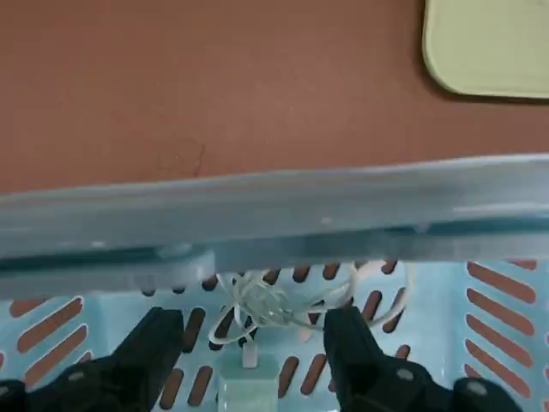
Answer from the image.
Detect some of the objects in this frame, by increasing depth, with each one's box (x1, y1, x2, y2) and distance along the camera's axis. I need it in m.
1. light green tray: [423, 0, 549, 99], 0.225 m
2. white charger with cable: [208, 262, 415, 412], 0.231 m
3. light blue plastic basket: [0, 262, 549, 411], 0.255 m

